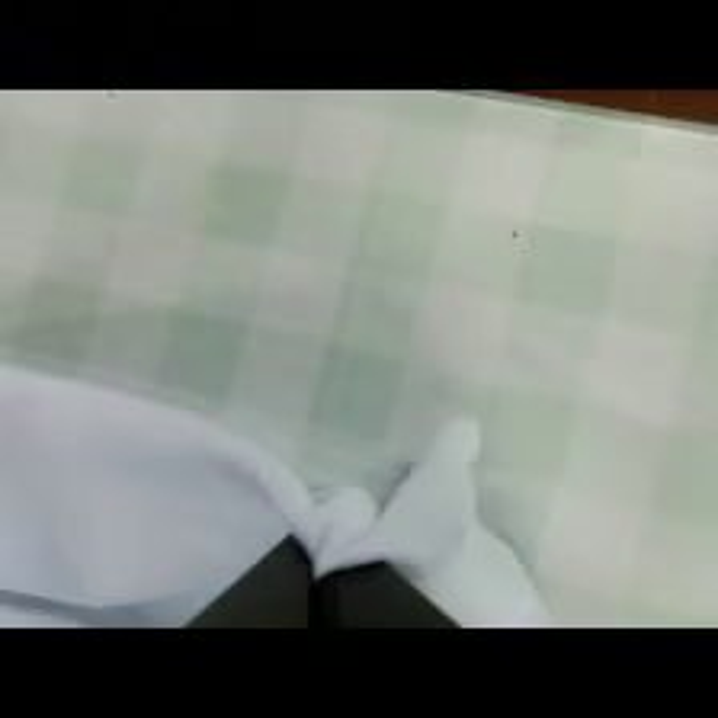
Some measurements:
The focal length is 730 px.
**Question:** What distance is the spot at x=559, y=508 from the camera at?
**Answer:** about 33.5 centimeters

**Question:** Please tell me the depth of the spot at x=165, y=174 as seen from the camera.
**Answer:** about 38.7 centimeters

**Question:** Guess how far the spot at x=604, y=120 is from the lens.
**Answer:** about 35.3 centimeters

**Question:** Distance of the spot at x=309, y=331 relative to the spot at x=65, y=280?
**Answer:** about 13.5 centimeters

